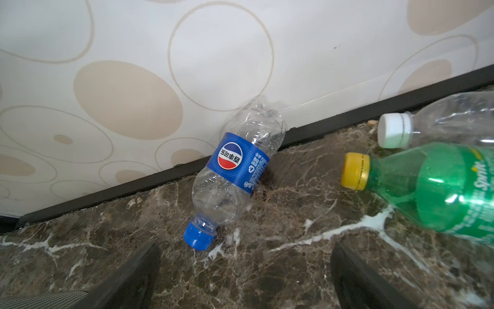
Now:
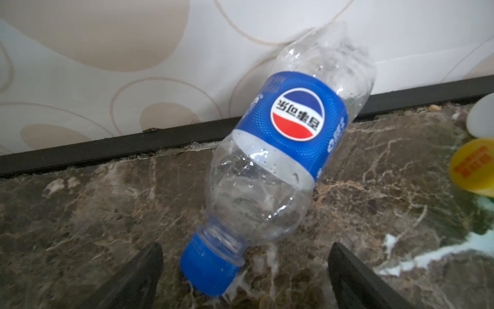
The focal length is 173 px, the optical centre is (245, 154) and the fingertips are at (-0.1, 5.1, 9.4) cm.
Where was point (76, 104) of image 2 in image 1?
[138, 157]
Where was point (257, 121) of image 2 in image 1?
[212, 161]
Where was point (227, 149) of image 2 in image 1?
[199, 176]
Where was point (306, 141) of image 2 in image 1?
[232, 169]
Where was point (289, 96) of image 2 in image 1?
[226, 147]
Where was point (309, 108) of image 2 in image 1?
[234, 152]
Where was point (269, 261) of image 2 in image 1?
[235, 237]
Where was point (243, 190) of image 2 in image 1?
[207, 196]
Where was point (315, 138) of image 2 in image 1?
[237, 167]
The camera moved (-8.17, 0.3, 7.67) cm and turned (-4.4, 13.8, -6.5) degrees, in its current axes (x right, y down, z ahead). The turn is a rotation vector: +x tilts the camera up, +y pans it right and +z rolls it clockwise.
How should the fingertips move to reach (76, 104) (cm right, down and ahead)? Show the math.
Same point in image 1: (138, 157)
Lens distortion: small, but non-square pixels can throw off triangulation
Estimated depth ≈ 14.3 cm
Right of the camera ≈ -14.0 cm
Down from the camera ≈ -3.9 cm
Offset = (right, down, depth) − fingertips = (-14.0, -3.9, 14.3) − (-0.1, 5.1, 9.4) = (-13.9, -9.0, 4.9) cm
If I closed now, would that point be between the fingertips? no
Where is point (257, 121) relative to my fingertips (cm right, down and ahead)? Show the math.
Same point in image 1: (212, 161)
Lens distortion: small
Corrected for the turn = (212, 161) rotated by (4.4, -13.8, 6.5) degrees = (166, 141)
Parallax in x = 166 − 257 = -91 px
Pixels from centre = 166 − 245 = -79 px
Depth = (focal length × move right − pixels from centre × move ahead) / parallax = (173 × (-8.17) − (-79) × 7.67) / (-91) = (-1413.41 − (-605.93)) / (-91) = -807.48 / (-91) = 8.9 cm
Right of the camera = (x − centre x) × depth / focal length = (257 − 245) × 8.9 / 173 = 0.6 cm
Down from the camera = (y − centre y) × depth / focal length = (121 − 154) × 8.9 / 173 = -1.7 cm
Offset = (right, down, depth) − fingertips = (0.6, -1.7, 8.9) − (-0.1, 5.1, 9.4) = (0.7, -6.8, -0.5) cm
If I closed now, would that point be between the fingertips? no
